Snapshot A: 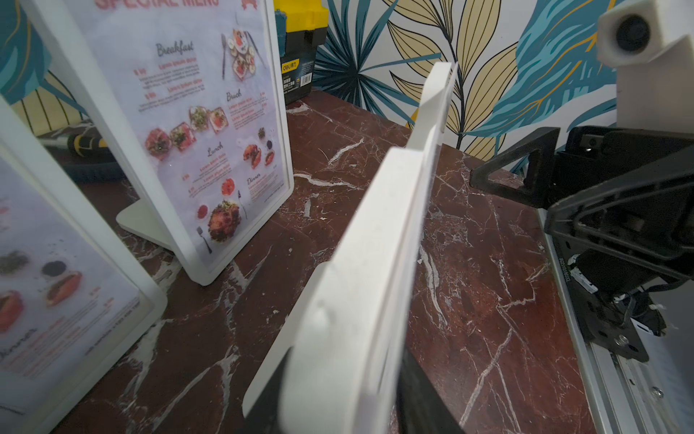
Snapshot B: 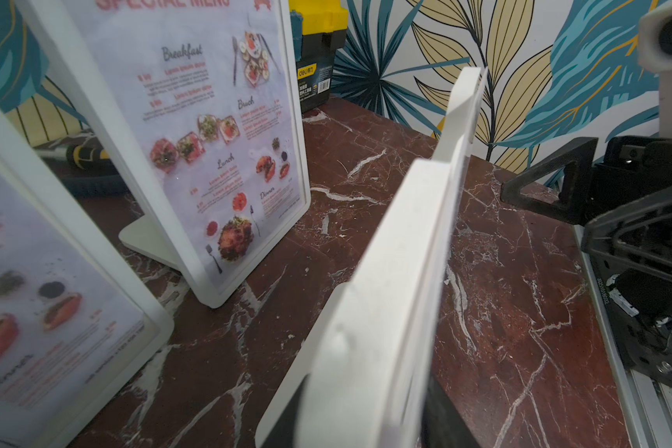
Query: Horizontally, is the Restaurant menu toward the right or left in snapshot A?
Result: left
